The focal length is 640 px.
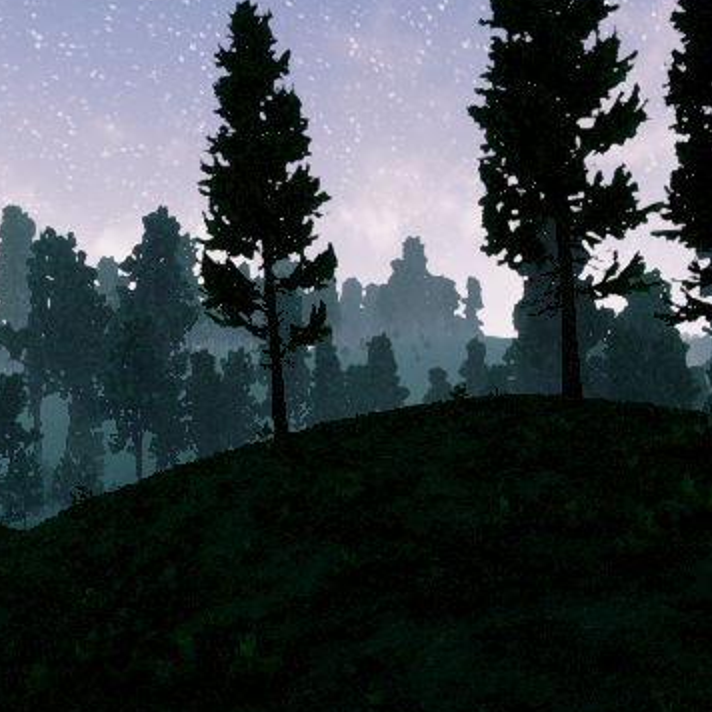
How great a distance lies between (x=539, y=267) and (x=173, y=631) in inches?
550

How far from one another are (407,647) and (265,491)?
9155mm

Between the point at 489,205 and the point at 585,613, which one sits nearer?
the point at 585,613

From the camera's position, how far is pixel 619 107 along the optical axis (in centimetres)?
1827

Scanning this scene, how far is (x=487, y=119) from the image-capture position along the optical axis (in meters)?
18.3

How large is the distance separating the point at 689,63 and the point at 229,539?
22489mm

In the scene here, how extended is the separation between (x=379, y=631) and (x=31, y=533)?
15.3 metres

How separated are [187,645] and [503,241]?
14086 millimetres

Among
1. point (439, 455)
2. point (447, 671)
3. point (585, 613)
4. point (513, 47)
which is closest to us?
point (447, 671)

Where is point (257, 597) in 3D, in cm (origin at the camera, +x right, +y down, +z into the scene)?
(-155, 368, 995)

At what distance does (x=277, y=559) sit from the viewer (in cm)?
1146

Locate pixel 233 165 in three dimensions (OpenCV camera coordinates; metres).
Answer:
(-4.20, -6.50, 21.09)

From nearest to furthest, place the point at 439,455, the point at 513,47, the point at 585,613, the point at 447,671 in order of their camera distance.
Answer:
the point at 447,671 → the point at 585,613 → the point at 439,455 → the point at 513,47

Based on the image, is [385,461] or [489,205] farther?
[489,205]

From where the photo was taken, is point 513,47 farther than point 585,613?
Yes

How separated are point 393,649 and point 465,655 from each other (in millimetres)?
854

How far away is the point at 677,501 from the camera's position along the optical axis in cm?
822

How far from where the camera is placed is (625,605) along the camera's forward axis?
604 cm

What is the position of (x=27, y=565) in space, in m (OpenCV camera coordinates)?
(-8.50, 5.37, 16.08)

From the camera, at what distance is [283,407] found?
2144 centimetres

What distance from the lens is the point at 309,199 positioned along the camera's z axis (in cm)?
2123

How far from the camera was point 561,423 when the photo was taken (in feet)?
45.4

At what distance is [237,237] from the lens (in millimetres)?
21197
